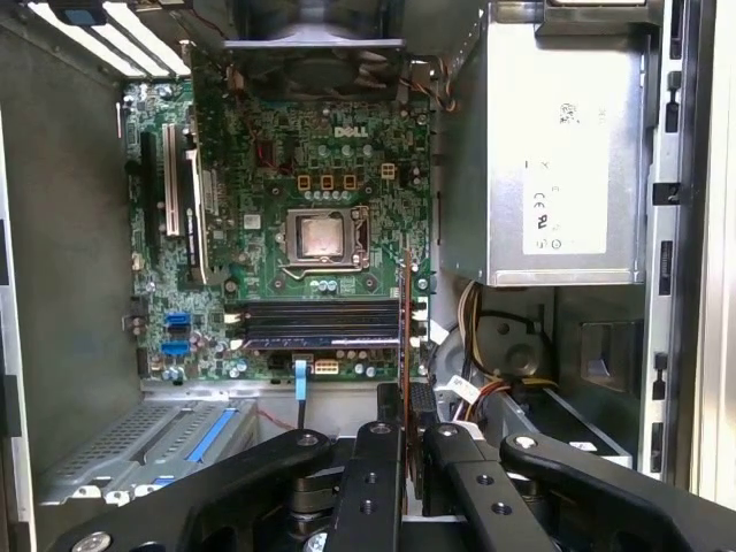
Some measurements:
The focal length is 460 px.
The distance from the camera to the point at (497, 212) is 22.8 centimetres.
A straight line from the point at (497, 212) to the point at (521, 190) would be 1.6 centimetres long.
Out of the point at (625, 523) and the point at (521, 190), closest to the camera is the point at (625, 523).
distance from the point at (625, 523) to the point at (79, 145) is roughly 36.5 centimetres
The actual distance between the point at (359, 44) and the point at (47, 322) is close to 24.5 centimetres.
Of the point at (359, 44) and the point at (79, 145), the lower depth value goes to the point at (359, 44).
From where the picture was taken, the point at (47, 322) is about 27.6 centimetres away.
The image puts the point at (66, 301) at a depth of 29.3 centimetres.
